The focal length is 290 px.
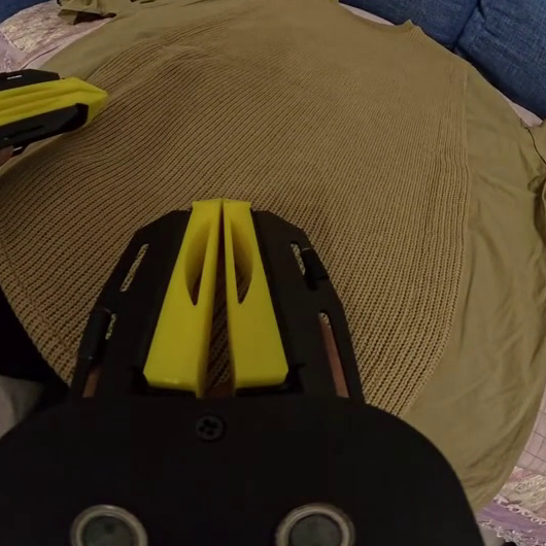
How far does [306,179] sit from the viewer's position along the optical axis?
1.347 feet

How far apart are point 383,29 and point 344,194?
880 mm

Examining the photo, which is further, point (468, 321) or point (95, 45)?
point (95, 45)

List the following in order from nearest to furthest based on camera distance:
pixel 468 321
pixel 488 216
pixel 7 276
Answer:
pixel 7 276
pixel 468 321
pixel 488 216

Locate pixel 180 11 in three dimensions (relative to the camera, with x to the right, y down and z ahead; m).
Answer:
(-0.277, -0.827, 0.647)

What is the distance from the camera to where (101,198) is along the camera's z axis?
33.0 cm

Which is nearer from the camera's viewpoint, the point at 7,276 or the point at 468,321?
the point at 7,276

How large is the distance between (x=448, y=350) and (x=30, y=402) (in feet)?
1.936

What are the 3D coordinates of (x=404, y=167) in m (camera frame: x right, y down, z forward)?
(0.232, -0.170, 0.455)

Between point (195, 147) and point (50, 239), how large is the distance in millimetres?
248

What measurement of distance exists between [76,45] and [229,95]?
543mm

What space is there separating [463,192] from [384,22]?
904mm

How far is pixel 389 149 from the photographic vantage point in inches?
18.54

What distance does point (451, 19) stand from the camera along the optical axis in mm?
718

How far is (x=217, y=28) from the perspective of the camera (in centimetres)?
61.5

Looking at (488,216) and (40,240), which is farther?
(488,216)

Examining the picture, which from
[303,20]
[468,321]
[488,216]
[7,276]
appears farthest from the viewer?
[303,20]

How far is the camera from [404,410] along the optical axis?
291 millimetres

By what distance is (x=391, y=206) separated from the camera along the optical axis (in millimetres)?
411

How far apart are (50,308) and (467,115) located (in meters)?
0.936

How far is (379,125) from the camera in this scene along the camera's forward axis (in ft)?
1.650

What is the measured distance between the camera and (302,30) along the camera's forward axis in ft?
2.227

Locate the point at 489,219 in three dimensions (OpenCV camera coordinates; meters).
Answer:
(0.391, -0.072, 0.441)
